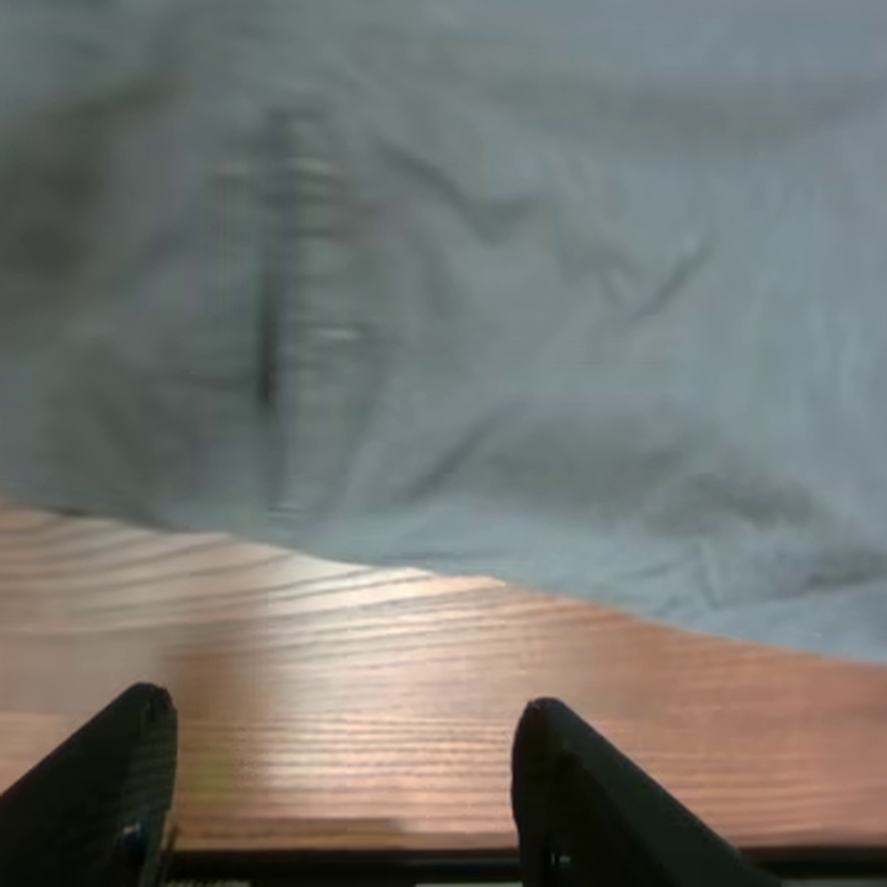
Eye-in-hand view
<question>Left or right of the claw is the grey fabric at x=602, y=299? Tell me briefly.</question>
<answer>Right, that's it.</answer>
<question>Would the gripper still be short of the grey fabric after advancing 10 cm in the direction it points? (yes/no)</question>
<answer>Yes.</answer>
